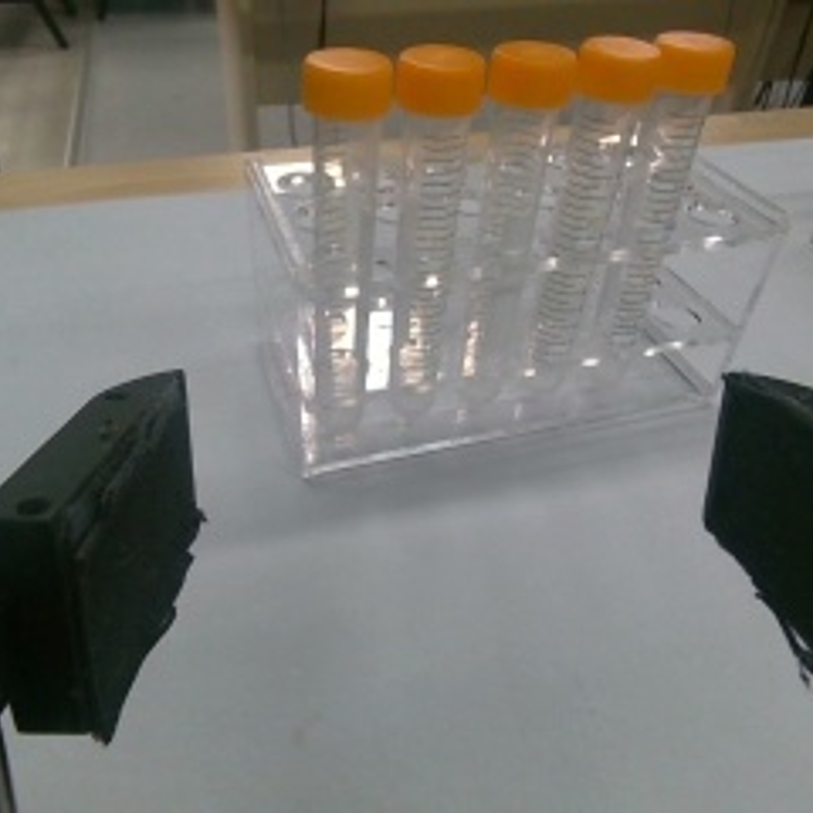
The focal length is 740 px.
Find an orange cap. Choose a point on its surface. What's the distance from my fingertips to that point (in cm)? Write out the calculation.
Where the fingertips would meet: at (440, 419), depth ≈ 11.2 cm
Orange cap: at (343, 72), depth ≈ 16.2 cm
Forward = object depth − fingertip depth = 16.2 − 11.2 = 5.0 cm
Right of the fingertips ≈ -1.7 cm
Down from the fingertips ≈ -7.6 cm
Distance = √(forward² + right² + down²) = √(5.0² + (-1.7)² + (-7.6)²) = 9.3 cm
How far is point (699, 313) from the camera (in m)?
0.26
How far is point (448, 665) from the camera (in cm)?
18.5
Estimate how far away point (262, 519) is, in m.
0.22
